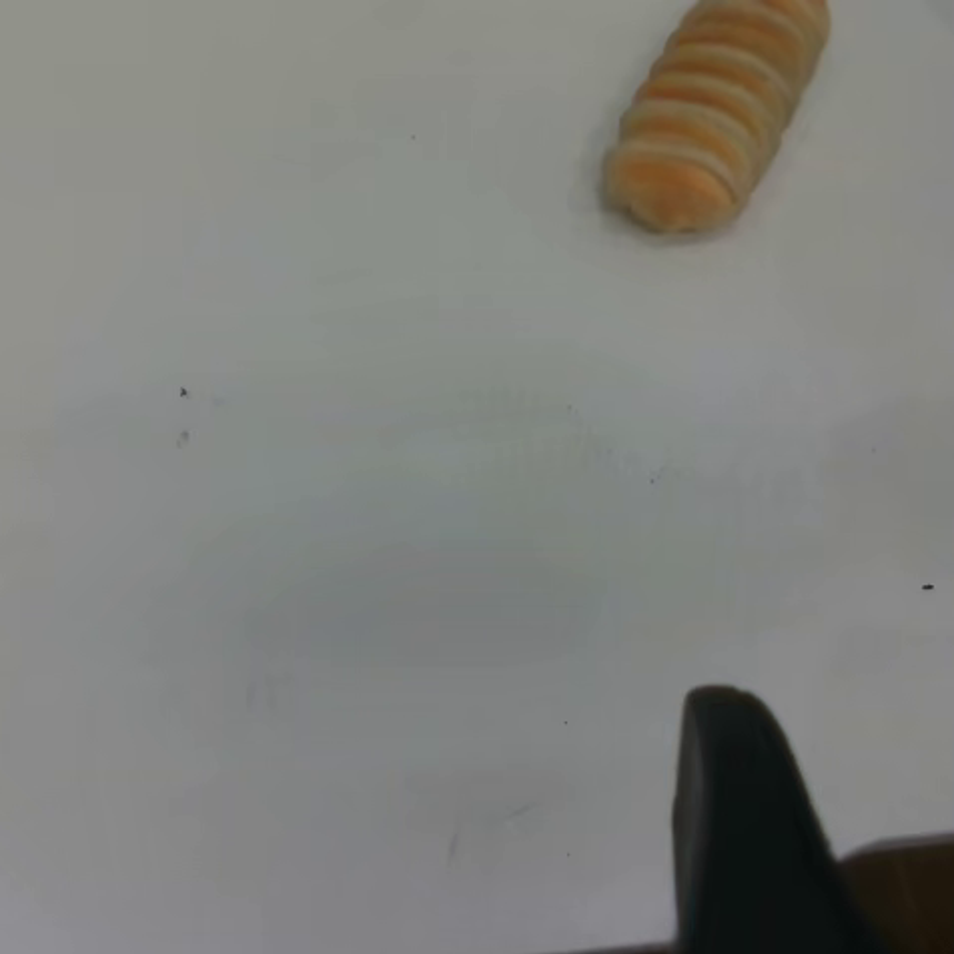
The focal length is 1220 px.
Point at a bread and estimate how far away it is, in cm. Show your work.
Position in the image: (714, 113)
Edge pixels: (650, 72), (782, 138)
Apparent size = sqrt((782 - 650)^2 + (138 - 72)^2) = 148 px
Actual size: about 6.4 cm
Depth = focal length * actual size / apparent size = 1220 * 6.4 / 148 = 52.8 cm
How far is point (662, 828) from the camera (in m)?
0.414
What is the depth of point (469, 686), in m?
0.439
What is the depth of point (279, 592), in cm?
45.9
